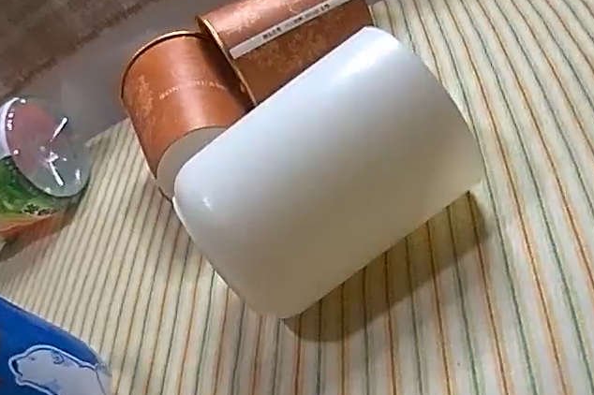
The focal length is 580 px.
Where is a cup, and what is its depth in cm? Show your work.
Location: (363, 147)
Opposite edges: (209, 261), (443, 88)
Apparent size = √((443 - 209)² + (261 - 88)²) = 291 px
Physical size ≈ 9.5 cm
Distance = focal length · physical size / apparent size = 580 · 9.5 / 291 = 18.9 cm
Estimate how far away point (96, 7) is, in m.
0.40
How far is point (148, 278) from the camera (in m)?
0.29
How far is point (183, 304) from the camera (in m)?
0.27
